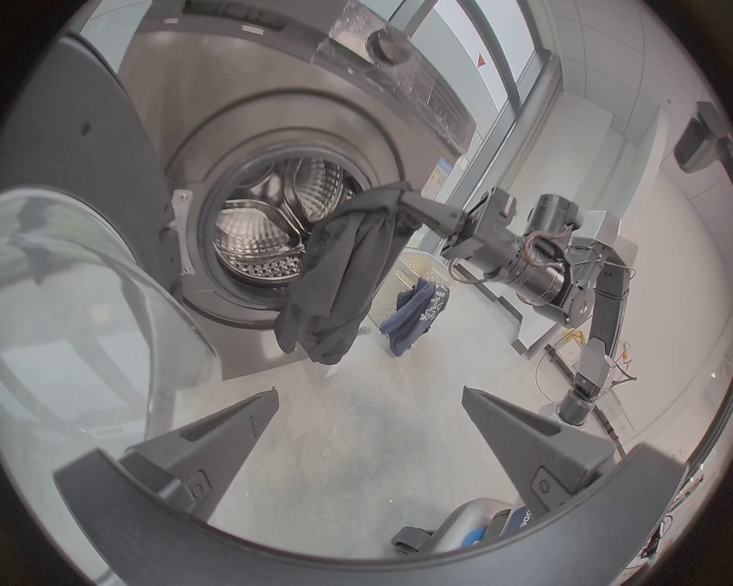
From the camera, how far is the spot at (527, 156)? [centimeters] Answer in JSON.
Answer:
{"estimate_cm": 151.5}
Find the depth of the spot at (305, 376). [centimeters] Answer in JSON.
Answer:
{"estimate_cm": 61.7}
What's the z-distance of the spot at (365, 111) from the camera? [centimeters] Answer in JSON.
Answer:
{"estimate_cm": 21.7}
